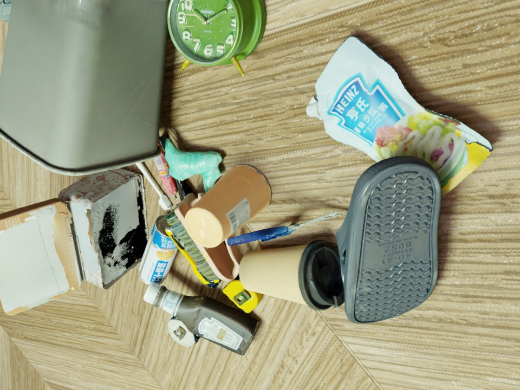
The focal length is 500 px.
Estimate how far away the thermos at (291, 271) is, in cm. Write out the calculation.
Opposite edges: (239, 275), (341, 275)
True size across the view ≈ 14.2 cm
Size in the image = 341 − 239 = 102 px
Depth = focal length × true size / size in the image = 500 × 14.2 / 102 = 69.6 cm
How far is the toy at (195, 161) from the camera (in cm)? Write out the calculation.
Opposite edges: (164, 157), (221, 174)
True size across the view ≈ 8.7 cm
Size in the image = √((221 − 164)² + (174 − 157)²) = 59 px
Depth = focal length × true size / size in the image = 500 × 8.7 / 59 = 73.7 cm
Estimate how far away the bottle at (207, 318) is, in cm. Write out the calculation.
Opposite edges: (143, 299), (257, 329)
True size across the view ≈ 20.0 cm
Size in the image = √((257 − 143)² + (329 − 299)²) = 118 px
Depth = focal length × true size / size in the image = 500 × 20.0 / 118 = 84.7 cm
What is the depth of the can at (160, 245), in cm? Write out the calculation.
Opposite edges: (167, 214), (145, 283)
True size across the view ≈ 12.4 cm
Size in the image = √((167 − 145)² + (283 − 214)²) = 72 px
Depth = focal length × true size / size in the image = 500 × 12.4 / 72 = 86.1 cm
